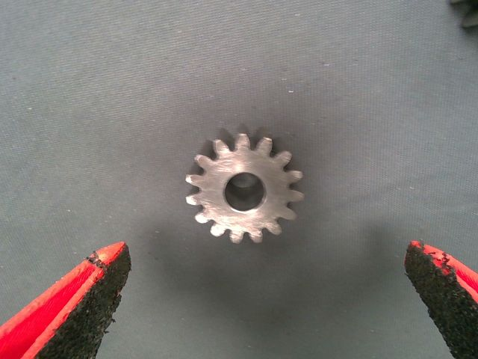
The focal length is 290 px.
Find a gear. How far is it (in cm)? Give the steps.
Position in the image: (264, 168)
Endpoints: (242, 133), (246, 232)
Size in pixels = sqrt((246 - 242)^2 + (232 - 133)^2) = 99 px
True size: about 3.9 cm
Distance from the camera = focal length * true size / size in pixels = 290 * 3.9 / 99 = 11.4 cm
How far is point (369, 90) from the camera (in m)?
0.121
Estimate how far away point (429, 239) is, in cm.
14.4
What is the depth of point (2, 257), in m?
0.140
